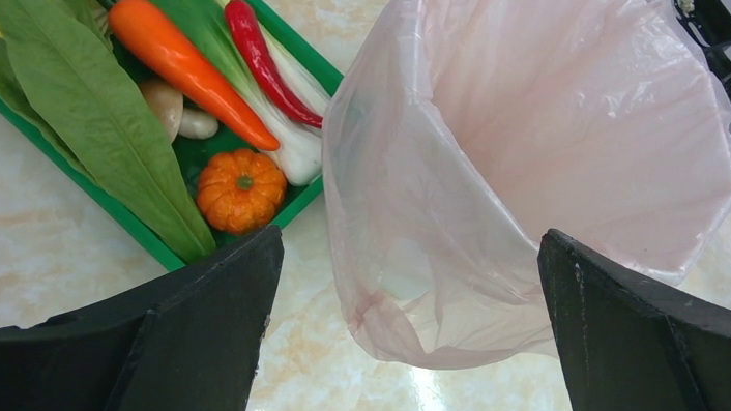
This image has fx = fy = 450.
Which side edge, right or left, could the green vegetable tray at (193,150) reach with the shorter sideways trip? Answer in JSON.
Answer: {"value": "left"}
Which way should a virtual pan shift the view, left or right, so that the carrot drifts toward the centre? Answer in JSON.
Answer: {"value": "left"}
